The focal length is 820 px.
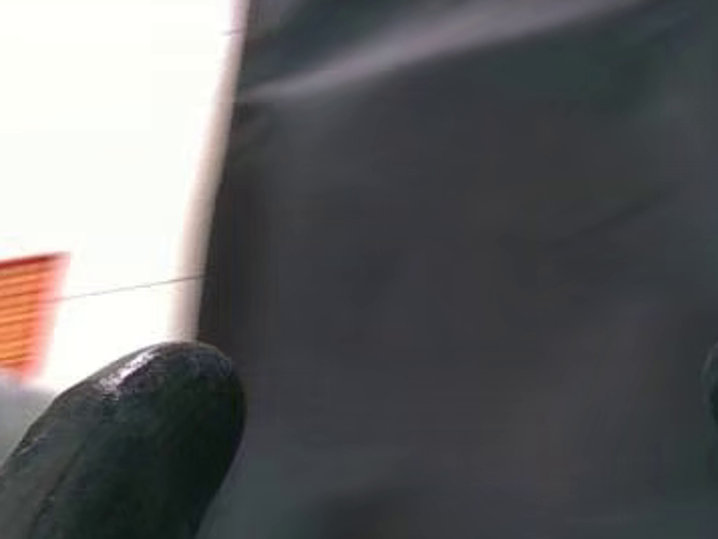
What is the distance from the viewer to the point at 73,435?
7.1 centimetres

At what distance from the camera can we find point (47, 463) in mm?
68

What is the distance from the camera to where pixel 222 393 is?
0.323 feet

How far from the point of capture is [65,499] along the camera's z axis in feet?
0.212
